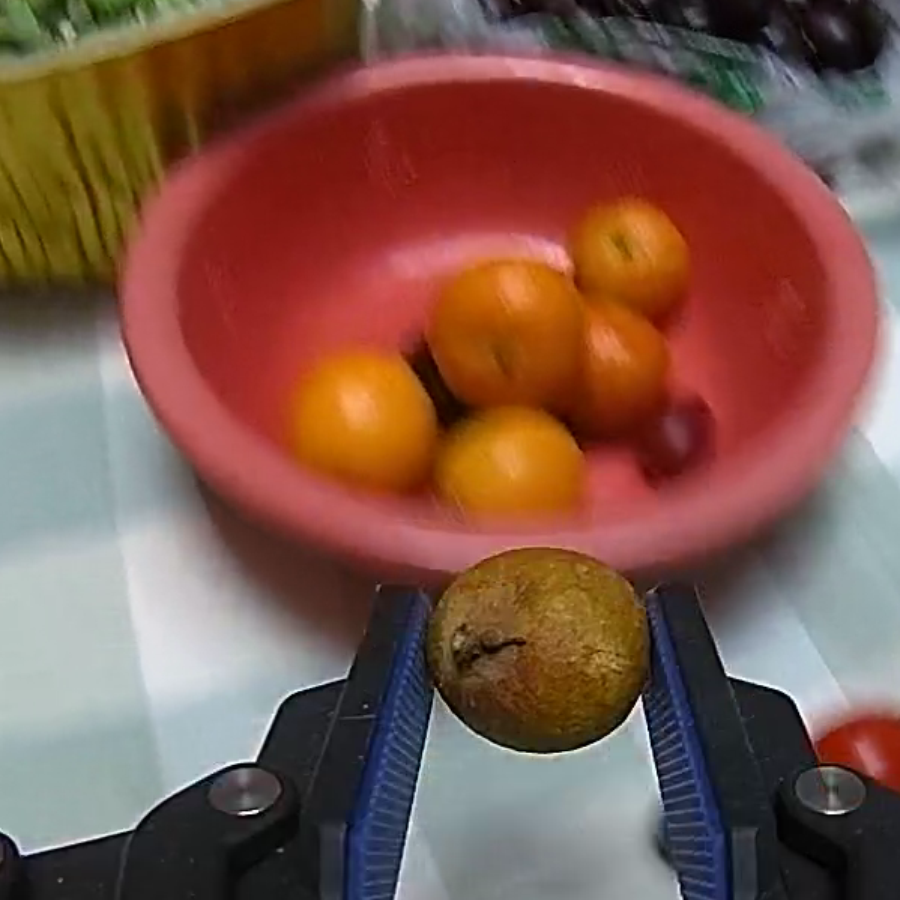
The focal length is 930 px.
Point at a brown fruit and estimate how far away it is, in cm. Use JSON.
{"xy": [537, 646], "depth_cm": 10.4}
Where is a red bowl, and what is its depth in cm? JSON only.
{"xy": [322, 199], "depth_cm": 28.5}
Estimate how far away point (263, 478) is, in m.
0.18
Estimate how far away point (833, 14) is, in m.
0.38
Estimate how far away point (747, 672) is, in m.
0.22
